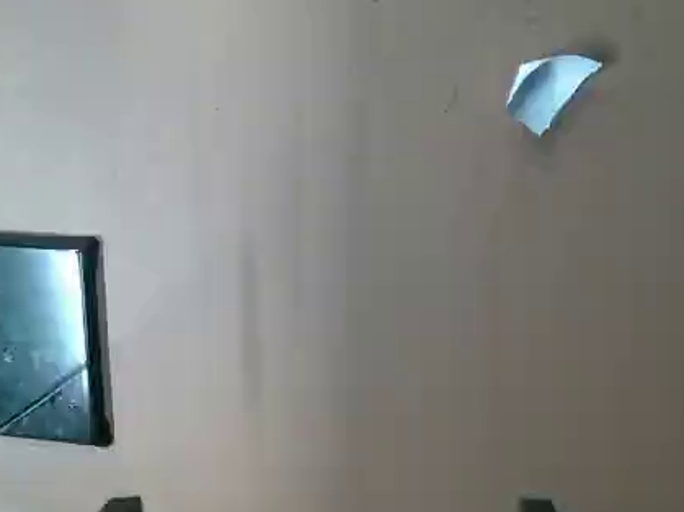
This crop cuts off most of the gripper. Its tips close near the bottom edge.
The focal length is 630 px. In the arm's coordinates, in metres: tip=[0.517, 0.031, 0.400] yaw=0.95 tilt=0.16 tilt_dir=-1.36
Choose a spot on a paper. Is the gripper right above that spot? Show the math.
Paper: pixel (544, 85)
Where the gripper would land: (414, 239)
Error right in the image ≈ 0.101 m
Error up in the image ≈ 0.124 m
Image right, in the arm's axes = (cos(yaw), sin(yaw)) = (cos(0.95), sin(0.95)) = (0.582, 0.813)
Image up, in the arm's axes = (-sin(yaw), cos(yaw)) = (-0.813, 0.582)
Move = error right × image right + error up × image up = 0.101 × (0.582, 0.813) + 0.124 × (-0.813, 0.582) = (-0.042, 0.154) m
Target = tip + move = (0.517, 0.031) + (-0.042, 0.154) = (0.475, 0.185) m
Length of the move = √((-0.042)² + 0.154²) = 0.160 m
Lined up (within 0.02 m)? 0.160 ≥ 0.02, so no
